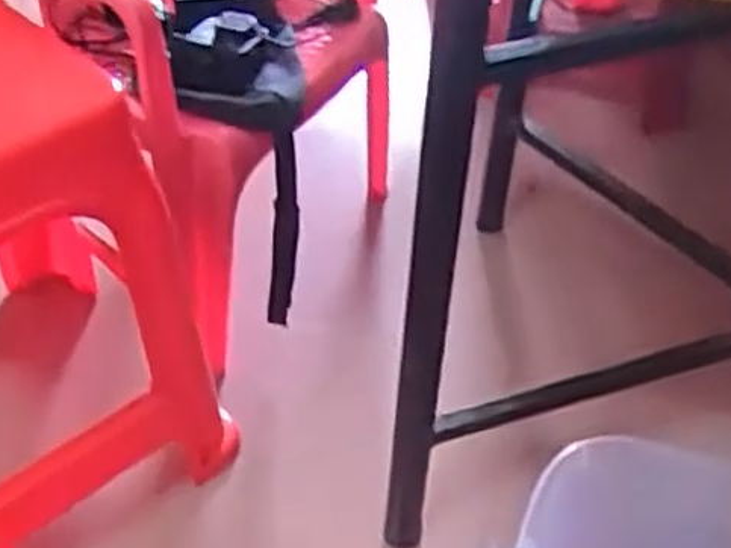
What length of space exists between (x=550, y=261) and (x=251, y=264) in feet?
1.551

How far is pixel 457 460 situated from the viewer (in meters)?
1.150

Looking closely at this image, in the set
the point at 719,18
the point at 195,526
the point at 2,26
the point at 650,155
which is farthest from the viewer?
the point at 650,155

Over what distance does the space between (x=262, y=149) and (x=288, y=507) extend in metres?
0.390

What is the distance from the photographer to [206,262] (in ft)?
3.557

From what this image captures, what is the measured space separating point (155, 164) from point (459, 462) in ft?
1.575

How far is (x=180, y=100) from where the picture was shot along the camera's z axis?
39.71 inches

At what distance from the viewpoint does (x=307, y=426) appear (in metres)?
1.133

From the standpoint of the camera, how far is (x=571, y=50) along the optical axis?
2.302 ft

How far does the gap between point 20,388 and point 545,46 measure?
2.618 ft

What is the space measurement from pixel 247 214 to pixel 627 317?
0.569 meters

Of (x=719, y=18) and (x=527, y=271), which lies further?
(x=527, y=271)

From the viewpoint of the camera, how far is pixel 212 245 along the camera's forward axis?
3.538 ft

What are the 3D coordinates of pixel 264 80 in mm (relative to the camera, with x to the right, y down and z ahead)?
(-116, -218, 1085)

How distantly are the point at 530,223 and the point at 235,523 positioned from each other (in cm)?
59.3

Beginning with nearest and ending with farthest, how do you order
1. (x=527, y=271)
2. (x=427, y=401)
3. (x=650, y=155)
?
(x=427, y=401), (x=527, y=271), (x=650, y=155)

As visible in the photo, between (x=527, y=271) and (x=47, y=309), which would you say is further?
(x=527, y=271)

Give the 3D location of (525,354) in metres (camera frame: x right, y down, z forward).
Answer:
(0.216, 0.109, 1.407)

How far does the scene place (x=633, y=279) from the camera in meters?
1.356

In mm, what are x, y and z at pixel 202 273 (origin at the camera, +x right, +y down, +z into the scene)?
(-185, -1, 1086)

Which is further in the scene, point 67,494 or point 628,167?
point 628,167

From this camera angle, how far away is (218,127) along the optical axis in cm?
100.5

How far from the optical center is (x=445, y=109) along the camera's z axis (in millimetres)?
731
